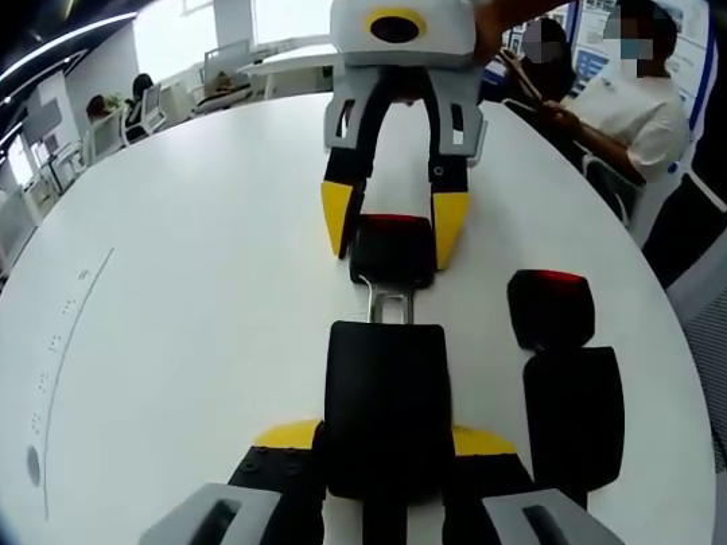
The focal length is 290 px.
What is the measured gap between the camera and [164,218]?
0.794 feet

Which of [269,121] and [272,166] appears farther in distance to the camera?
[269,121]

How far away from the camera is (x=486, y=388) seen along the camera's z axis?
0.423 ft

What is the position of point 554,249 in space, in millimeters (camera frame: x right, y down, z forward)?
(156, -22, 196)

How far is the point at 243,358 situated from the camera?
14.4 cm

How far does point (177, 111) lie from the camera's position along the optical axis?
2692mm

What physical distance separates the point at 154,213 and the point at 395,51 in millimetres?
286

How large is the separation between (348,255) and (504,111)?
1.746 ft

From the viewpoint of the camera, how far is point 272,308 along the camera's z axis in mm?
166

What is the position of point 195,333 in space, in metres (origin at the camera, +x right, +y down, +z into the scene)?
(-0.106, 0.036, 0.155)

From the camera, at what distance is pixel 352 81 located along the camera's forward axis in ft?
0.523

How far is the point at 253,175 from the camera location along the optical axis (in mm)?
278

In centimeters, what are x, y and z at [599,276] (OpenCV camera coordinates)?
(19.6, -0.1, 17.7)

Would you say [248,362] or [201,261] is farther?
[201,261]

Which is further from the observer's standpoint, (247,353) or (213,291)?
(213,291)

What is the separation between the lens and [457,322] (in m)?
0.156

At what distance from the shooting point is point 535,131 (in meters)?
0.403

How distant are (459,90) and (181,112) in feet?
13.451

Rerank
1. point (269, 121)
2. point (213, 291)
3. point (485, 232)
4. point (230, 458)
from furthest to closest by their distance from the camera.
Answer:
point (269, 121)
point (485, 232)
point (213, 291)
point (230, 458)

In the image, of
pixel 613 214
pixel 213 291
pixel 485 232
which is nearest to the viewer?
pixel 213 291

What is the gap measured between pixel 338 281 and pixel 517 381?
122 millimetres

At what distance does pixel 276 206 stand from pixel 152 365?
16.1 cm

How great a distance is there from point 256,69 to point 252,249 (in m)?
2.060
